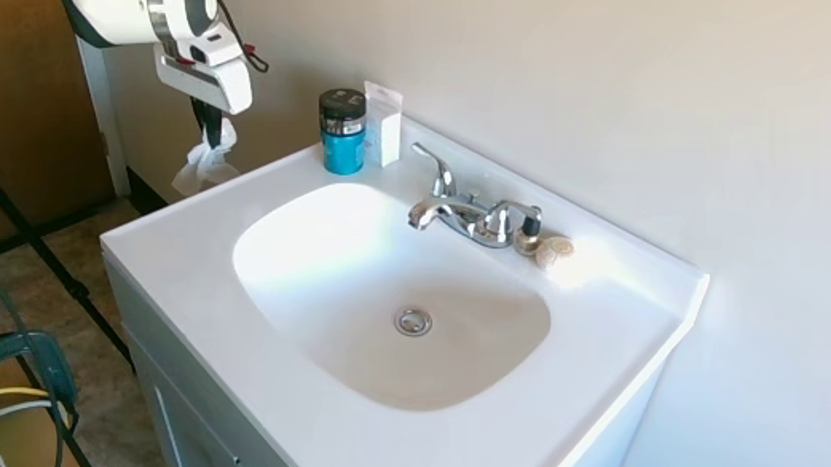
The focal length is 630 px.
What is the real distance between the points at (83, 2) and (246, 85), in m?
0.246
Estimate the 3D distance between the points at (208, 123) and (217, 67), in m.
0.136
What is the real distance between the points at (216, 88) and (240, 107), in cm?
4.5
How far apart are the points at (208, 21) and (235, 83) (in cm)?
11.5
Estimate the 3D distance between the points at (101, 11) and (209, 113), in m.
0.251
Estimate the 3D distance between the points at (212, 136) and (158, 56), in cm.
15.0
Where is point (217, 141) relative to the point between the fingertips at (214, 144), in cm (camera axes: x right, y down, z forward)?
0.8, -0.5, -1.1
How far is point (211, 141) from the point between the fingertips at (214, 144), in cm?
2.2
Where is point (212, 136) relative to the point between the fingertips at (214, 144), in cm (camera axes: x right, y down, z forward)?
0.5, -1.1, -2.6
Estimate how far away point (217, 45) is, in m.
0.902
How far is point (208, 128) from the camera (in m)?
1.019
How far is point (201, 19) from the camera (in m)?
0.810
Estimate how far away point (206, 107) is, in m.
0.991
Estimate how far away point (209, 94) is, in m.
0.952
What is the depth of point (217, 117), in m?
1.013
